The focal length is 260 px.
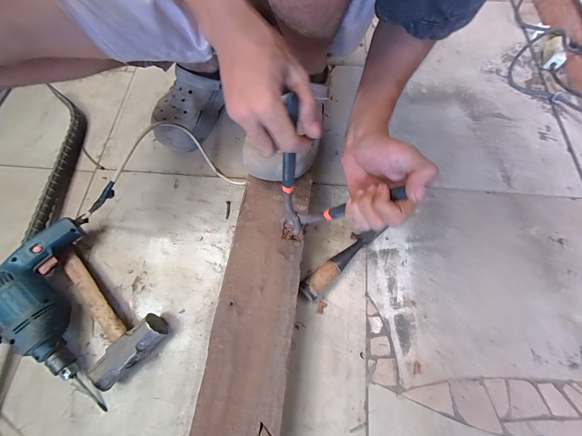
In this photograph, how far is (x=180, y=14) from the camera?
362mm

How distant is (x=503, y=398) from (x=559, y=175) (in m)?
0.461

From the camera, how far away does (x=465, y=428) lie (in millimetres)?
395

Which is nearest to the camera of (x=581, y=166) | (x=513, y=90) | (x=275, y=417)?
(x=275, y=417)

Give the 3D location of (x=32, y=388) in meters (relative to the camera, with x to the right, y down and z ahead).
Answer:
(-0.444, 0.294, 0.440)

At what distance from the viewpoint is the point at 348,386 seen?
41.8cm

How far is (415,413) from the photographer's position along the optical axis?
1.326 feet

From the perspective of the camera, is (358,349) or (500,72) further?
(500,72)

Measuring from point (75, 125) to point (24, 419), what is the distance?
57.6cm

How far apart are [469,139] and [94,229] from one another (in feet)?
2.727

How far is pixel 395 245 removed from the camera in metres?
0.495

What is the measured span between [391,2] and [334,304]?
0.426 m

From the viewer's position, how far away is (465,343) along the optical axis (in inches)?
17.03

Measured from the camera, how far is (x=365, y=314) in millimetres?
453

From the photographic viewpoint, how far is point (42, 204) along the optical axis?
1.710 feet

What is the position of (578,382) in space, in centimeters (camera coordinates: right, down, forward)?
(46.3, 26.6, 41.2)

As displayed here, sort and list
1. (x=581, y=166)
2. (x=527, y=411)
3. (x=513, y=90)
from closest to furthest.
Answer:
(x=527, y=411)
(x=581, y=166)
(x=513, y=90)

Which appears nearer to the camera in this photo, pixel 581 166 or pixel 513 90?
pixel 581 166

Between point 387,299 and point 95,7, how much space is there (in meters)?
0.596

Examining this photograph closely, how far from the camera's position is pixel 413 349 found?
43.1cm

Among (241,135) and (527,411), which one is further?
(241,135)

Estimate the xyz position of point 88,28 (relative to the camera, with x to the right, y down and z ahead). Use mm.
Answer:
(-255, -239, 323)

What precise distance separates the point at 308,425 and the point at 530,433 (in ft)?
1.116
